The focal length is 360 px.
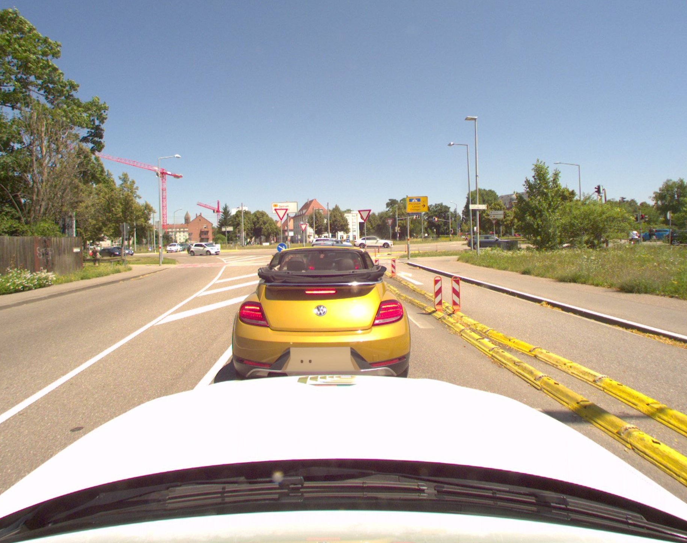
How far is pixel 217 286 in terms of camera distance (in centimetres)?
1271

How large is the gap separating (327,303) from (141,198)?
38.9 metres

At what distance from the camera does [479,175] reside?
20769 millimetres

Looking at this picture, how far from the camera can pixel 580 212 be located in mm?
23461

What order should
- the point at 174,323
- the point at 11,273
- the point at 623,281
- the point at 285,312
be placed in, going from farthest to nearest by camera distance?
the point at 11,273 > the point at 623,281 > the point at 174,323 > the point at 285,312

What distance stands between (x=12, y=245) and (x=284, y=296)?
1550cm

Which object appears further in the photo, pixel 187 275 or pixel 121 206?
pixel 121 206

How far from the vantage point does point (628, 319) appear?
21.5 ft

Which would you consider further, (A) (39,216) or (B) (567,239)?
(B) (567,239)

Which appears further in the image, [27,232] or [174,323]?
[27,232]

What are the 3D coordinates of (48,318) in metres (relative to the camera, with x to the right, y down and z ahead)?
(-6.74, 1.04, 8.03)

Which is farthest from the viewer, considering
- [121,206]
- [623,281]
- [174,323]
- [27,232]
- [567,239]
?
[121,206]

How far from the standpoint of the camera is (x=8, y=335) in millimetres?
6538

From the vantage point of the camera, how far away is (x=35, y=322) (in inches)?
302

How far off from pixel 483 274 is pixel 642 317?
289 inches

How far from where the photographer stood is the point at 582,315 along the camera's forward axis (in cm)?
732

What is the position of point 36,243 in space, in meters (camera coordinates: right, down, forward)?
(-12.85, -1.15, 14.44)

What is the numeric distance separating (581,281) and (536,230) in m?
14.7

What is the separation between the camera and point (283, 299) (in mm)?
3507

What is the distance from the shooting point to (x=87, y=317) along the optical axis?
7949 mm

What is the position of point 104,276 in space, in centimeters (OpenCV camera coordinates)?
(-1248, 22, 1831)

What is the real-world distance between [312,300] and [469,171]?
3261 cm

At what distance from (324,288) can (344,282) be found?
0.24 metres
